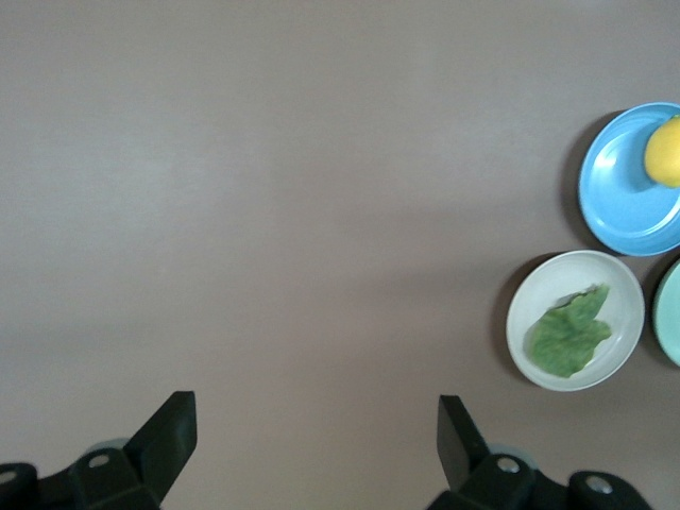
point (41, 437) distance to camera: 53.1 cm.
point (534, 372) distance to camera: 57.4 cm.
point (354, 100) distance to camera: 50.7 cm.
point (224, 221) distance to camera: 51.4 cm.
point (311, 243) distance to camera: 52.9 cm.
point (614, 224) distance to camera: 55.8 cm.
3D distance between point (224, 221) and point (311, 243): 11.2 cm.
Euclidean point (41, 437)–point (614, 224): 81.3 cm.
